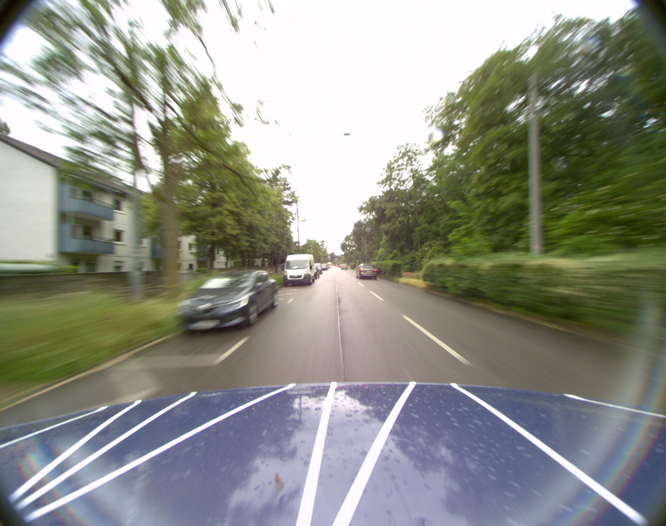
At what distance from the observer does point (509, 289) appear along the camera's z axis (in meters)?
6.81

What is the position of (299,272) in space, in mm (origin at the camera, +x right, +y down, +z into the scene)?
(-2583, 504, 17397)

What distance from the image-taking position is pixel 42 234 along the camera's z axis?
15.9 meters

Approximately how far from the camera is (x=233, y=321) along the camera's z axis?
5478mm

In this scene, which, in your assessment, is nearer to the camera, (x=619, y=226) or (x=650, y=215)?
(x=650, y=215)

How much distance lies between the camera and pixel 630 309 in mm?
3982

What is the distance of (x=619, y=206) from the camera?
9744mm

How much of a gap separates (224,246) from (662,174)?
2438 centimetres

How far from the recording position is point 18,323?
379 cm

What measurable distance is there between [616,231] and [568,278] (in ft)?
26.0

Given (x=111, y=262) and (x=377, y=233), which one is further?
(x=377, y=233)

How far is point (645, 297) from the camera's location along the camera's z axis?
12.6ft

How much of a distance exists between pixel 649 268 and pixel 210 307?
834cm

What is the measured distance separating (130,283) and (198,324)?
6187 millimetres

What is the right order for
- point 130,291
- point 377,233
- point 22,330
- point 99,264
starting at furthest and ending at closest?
1. point 377,233
2. point 99,264
3. point 130,291
4. point 22,330

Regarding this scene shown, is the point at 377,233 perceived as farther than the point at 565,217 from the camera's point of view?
Yes

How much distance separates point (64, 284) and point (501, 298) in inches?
528

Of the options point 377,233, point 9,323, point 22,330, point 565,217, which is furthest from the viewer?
point 377,233

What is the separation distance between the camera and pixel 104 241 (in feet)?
63.2

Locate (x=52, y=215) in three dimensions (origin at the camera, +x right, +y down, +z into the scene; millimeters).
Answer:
(-19140, -3419, 15862)

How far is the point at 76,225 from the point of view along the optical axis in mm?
17564

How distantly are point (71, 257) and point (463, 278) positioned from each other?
25.2 metres

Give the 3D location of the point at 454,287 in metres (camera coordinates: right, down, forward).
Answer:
(5.11, 0.94, 9.93)
